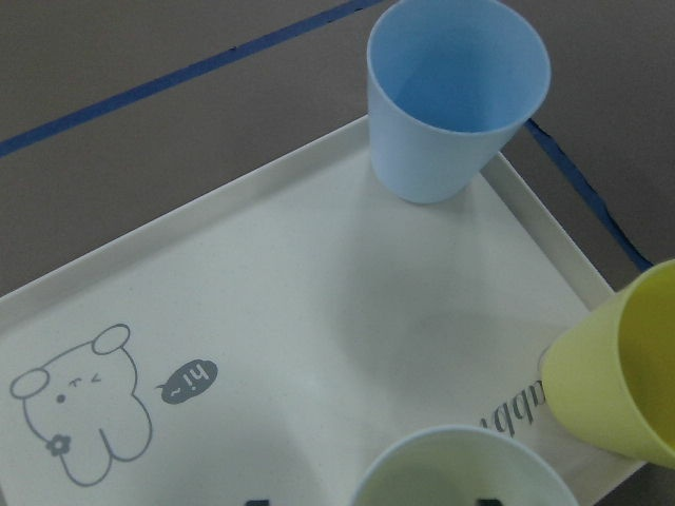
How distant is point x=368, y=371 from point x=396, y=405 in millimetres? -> 20
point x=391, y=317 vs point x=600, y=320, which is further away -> point x=391, y=317
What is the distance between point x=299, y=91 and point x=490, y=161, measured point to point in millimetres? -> 122
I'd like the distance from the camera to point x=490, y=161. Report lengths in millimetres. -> 279
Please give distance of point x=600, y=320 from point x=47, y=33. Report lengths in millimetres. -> 348
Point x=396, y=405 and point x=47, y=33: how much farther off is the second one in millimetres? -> 70
